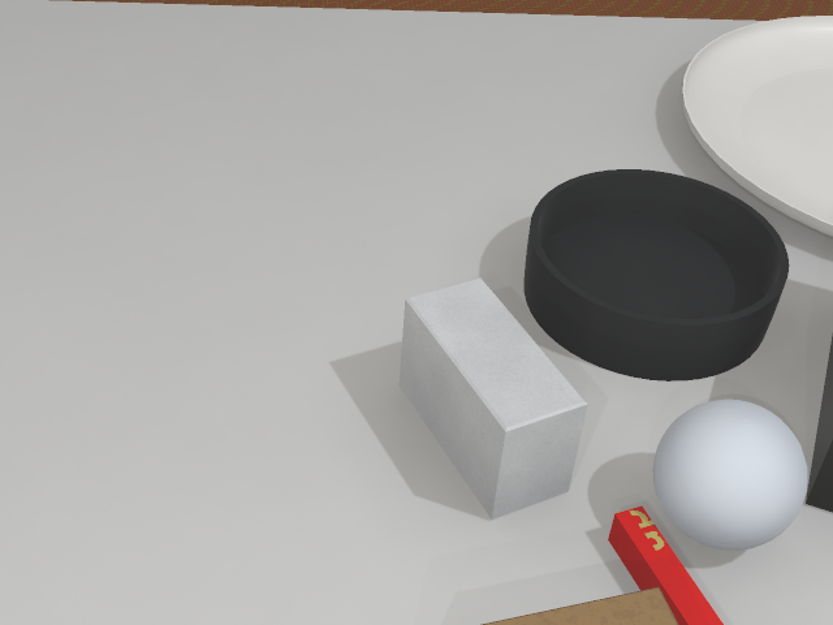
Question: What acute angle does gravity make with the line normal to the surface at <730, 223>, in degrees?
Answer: around 89 degrees

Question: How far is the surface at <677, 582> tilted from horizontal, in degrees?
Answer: around 0 degrees

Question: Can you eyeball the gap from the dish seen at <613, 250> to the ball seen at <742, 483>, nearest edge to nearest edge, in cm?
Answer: around 4.1 centimetres

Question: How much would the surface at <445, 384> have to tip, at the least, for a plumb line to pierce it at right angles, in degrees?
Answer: around 90 degrees

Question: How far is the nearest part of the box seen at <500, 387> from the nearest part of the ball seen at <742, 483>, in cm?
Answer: around 2.3 centimetres

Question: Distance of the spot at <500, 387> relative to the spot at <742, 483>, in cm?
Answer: around 7.4 centimetres

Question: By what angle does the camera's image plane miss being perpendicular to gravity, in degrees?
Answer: around 50 degrees

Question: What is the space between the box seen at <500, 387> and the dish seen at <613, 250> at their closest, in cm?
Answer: around 3.4 centimetres

